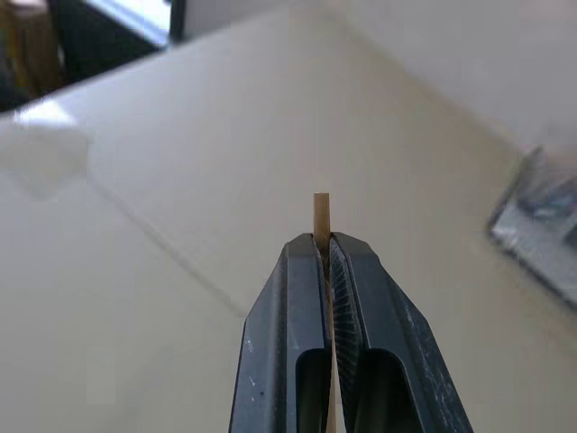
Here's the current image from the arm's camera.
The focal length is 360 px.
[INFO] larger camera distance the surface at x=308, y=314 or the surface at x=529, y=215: the surface at x=529, y=215
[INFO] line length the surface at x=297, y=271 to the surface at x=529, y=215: 357 mm
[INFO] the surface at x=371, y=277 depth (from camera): 72 mm
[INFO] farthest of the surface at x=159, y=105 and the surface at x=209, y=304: the surface at x=159, y=105
